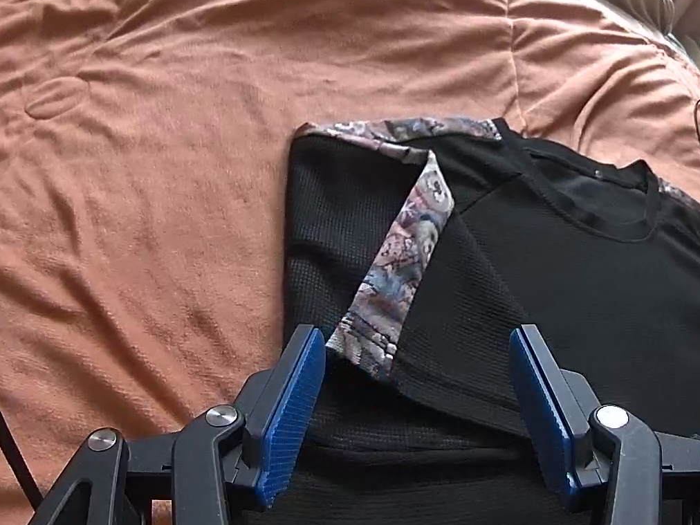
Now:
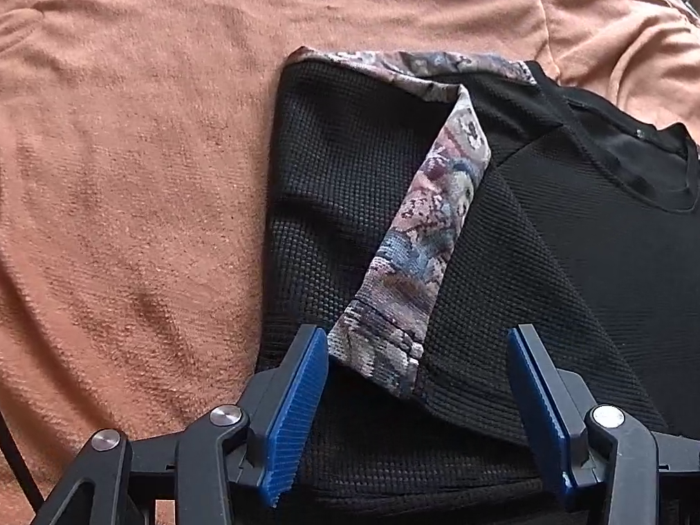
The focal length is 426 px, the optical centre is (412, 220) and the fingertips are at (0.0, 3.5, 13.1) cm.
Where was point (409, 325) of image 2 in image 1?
[386, 331]
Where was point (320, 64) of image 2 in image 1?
[320, 138]
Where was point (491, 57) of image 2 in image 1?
[461, 119]
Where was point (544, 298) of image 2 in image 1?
[496, 315]
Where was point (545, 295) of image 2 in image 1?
[497, 313]
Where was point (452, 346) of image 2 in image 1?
[418, 347]
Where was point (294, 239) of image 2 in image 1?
[305, 272]
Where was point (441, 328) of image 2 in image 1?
[411, 334]
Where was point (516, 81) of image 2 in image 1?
[482, 139]
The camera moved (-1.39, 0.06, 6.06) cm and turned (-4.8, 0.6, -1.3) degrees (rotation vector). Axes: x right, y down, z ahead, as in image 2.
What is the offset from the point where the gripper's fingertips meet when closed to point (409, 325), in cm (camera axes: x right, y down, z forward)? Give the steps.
In image 1: (386, 331)
Lens distortion: too large to triangulate
Depth: about 14.2 cm
Right of the camera = (x - centre x) * depth / focal length = (409 - 412) * 14.2 / 426 = -0.1 cm
Down from the camera = (y - centre y) * depth / focal length = (325 - 220) * 14.2 / 426 = 3.5 cm
Offset = (right, down, depth) - fingertips = (-0.1, 3.5, 14.2) - (0.0, 3.5, 13.1) = (-0.1, 0.0, 1.1) cm
Would the fingertips close on that exact spot? maybe
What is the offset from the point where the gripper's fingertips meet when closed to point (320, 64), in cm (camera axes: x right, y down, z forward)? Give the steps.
In image 1: (320, 138)
Lens distortion: too large to triangulate
Depth: about 20.3 cm
Right of the camera: about -4.7 cm
Down from the camera: about -7.9 cm
Offset = (right, down, depth) - fingertips = (-4.7, -7.9, 20.3) - (0.0, 3.5, 13.1) = (-4.7, -11.4, 7.2) cm
Would the fingertips close on that exact spot? no
